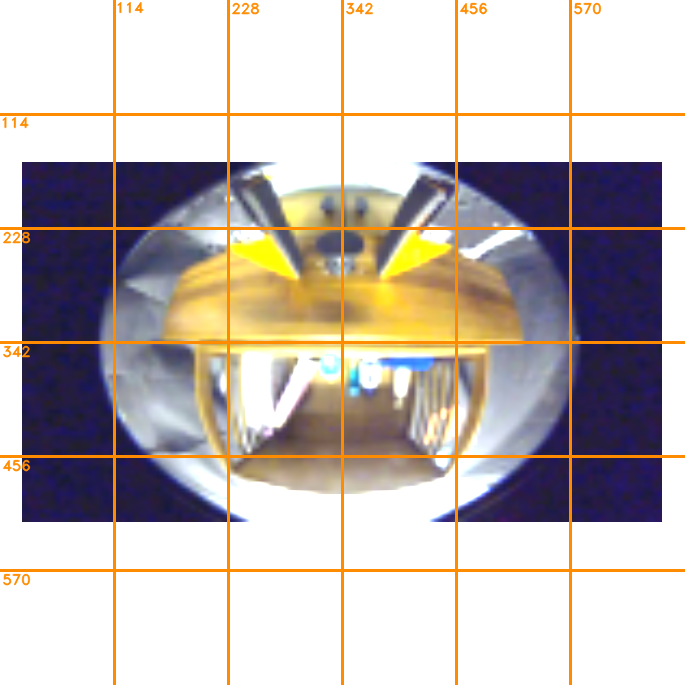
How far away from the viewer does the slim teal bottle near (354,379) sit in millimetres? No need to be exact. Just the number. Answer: 513
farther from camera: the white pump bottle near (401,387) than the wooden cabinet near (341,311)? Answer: Yes
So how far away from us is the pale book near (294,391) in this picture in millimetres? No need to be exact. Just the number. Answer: 371
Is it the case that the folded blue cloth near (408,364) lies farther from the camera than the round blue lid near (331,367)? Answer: Yes
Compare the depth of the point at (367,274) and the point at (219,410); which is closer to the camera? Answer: point at (367,274)
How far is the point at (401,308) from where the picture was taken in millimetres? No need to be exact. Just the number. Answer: 140
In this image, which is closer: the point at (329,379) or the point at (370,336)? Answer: point at (370,336)
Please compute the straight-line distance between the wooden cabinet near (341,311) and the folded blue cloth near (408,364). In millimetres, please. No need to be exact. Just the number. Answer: 336
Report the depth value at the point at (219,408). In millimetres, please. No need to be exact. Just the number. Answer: 680
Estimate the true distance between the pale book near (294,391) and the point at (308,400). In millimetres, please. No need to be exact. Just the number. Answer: 190
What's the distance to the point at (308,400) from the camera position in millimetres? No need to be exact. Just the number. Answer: 531
